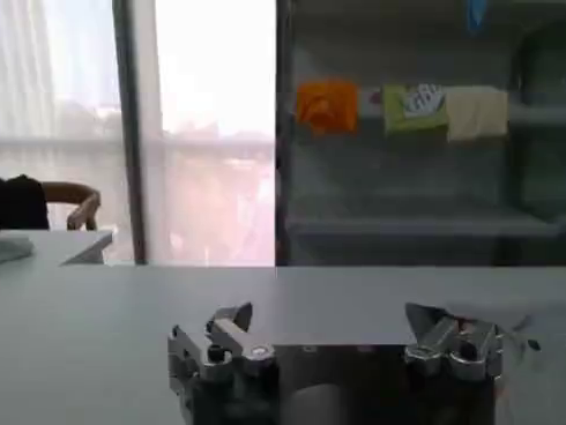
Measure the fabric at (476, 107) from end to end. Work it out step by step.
Real size ~ 15.2 cm
Opposite edges: (476, 87), (478, 138)
Size in pixels = sqrt((478 - 476)**2 + (138 - 87)**2) = 51 px
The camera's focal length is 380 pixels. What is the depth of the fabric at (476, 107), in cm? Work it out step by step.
Depth = focal length * real size / size in pixels = 380 * 15.2 / 51 = 113.3 cm
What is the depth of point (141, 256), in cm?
186.3
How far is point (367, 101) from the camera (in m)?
1.171
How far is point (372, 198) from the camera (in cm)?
155.0
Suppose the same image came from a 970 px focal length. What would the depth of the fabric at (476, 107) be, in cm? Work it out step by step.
Depth = focal length * real size / size in pixels = 970 * 15.2 / 51 = 289.1 cm
